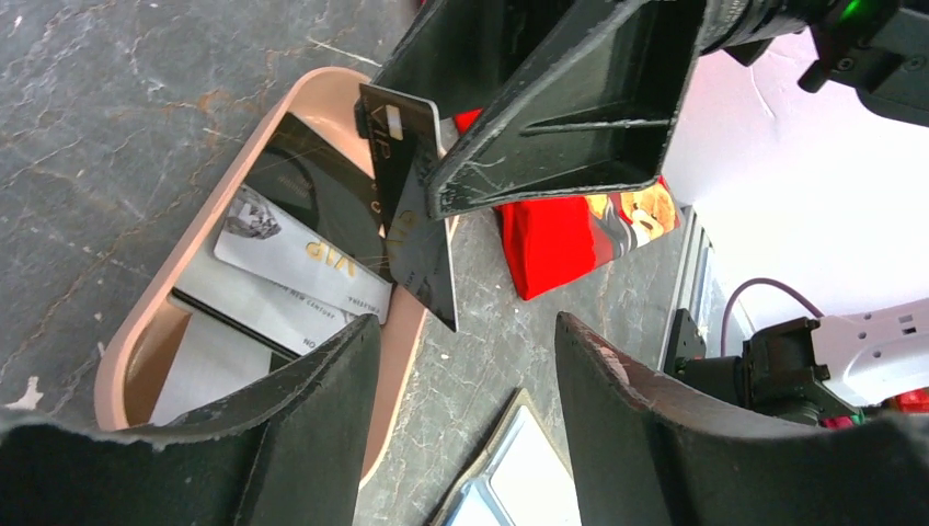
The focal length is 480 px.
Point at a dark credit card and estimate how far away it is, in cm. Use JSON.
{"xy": [401, 115], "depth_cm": 15.0}
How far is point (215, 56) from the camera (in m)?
0.222
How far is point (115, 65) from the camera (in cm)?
19.0
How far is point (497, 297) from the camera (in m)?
0.332
